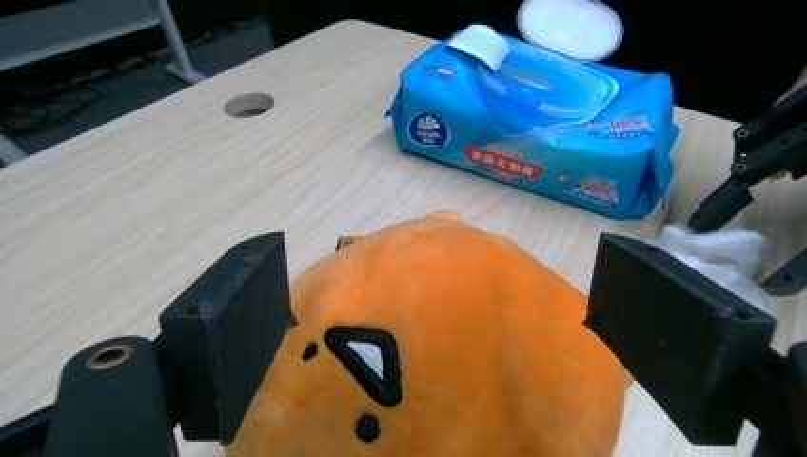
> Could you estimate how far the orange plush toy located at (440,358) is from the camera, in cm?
13.4cm
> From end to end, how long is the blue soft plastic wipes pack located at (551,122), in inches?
7.5in
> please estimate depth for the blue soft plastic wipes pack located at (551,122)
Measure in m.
0.281m
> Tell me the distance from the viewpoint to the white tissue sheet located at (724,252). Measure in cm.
23.2cm
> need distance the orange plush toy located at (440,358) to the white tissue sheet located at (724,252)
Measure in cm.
19.9cm
